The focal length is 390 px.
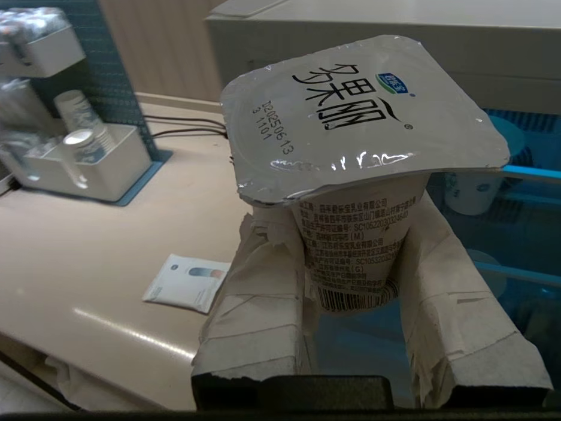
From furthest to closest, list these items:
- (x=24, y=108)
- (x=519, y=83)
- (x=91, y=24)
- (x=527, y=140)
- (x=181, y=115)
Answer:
(x=181, y=115) > (x=24, y=108) > (x=91, y=24) > (x=527, y=140) > (x=519, y=83)

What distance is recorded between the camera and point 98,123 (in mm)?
857

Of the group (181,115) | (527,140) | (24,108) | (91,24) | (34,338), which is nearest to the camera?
(527,140)

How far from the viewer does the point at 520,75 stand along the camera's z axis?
0.156 m

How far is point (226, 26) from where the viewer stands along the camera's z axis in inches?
7.85

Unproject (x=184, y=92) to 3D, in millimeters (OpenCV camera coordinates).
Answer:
(-262, -326, 1100)

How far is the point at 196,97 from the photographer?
1093 millimetres

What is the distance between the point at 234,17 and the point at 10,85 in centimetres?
90.2

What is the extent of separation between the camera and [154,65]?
3.537 feet

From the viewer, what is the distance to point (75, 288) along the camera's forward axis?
2.302ft

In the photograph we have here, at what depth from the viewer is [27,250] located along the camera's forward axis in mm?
793

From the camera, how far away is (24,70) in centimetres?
74.1

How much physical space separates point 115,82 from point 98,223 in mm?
287

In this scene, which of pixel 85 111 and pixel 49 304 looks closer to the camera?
pixel 49 304

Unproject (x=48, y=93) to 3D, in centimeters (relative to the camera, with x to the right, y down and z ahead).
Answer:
(-51.5, -26.2, 90.9)

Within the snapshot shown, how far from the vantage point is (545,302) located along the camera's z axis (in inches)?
14.18

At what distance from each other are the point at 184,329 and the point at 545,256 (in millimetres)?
520

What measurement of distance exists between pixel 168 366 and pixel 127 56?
876 millimetres

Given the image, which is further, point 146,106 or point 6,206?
point 146,106

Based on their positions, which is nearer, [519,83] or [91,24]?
[519,83]

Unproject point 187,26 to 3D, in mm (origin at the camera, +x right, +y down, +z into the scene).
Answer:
(-220, -442, 949)

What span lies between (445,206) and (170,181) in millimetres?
633

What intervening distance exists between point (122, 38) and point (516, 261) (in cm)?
106.9
